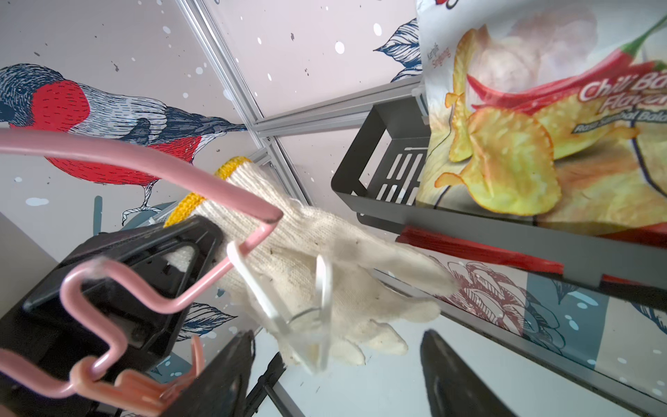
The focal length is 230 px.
The stained canvas glove @ 311,232 vs. the salmon plastic clothespin @ 119,394: which is closer to the gripper fingertips?
Answer: The stained canvas glove.
Determine whether the yellow cuff @ 181,209 must be displaced right or left in the image frame to align with the gripper.
Answer: Right.
The yellow cuff @ 181,209 is the goal: which vertical direction on screen gets the salmon plastic clothespin @ 119,394 there?
Answer: Up.
